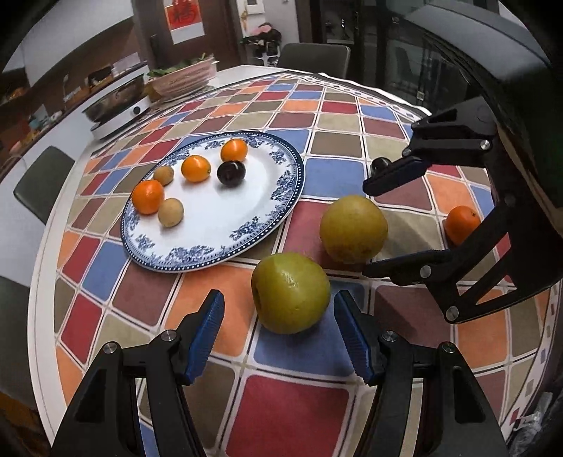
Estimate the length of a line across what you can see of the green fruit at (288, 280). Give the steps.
True size ≈ 4.4 cm
Edges: (283, 252), (299, 331)
Size in the image = √((299 − 283)² + (331 − 252)²) = 81 px
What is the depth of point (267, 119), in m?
0.326
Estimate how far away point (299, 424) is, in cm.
9.7
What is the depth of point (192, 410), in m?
0.104
